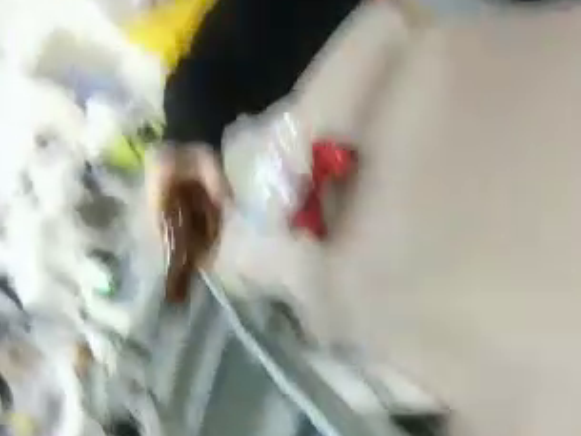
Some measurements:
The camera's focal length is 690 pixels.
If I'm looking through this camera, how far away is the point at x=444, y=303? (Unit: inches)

around 20.5 in

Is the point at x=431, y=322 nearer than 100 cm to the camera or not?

yes

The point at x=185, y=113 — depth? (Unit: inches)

around 25.8 in

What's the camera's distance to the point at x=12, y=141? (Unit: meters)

around 5.386 m

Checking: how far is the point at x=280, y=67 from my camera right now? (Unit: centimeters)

around 63.9 cm

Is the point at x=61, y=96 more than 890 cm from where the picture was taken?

no

